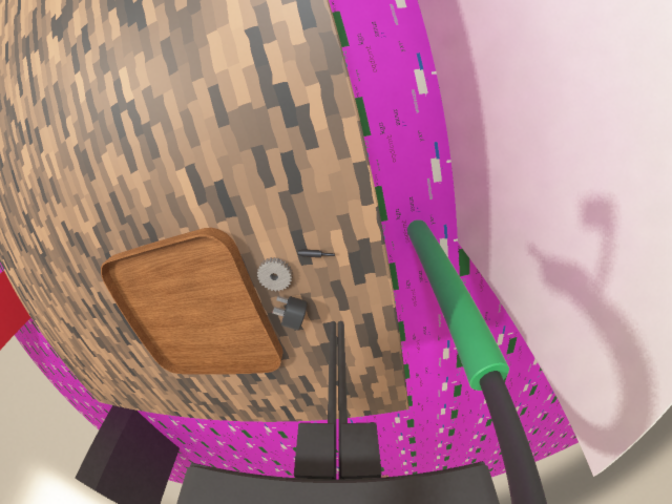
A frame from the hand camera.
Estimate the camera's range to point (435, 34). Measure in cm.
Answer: 73 cm.
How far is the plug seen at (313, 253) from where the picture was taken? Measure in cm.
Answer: 38 cm from the camera.
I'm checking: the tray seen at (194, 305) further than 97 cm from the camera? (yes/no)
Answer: No.
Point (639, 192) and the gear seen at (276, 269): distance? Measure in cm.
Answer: Estimated: 51 cm.
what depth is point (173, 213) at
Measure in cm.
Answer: Close to 37 cm.
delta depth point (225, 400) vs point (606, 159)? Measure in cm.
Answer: Point (225, 400) is 32 cm farther back.
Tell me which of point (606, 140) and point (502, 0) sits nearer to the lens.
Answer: Point (606, 140) is nearer.
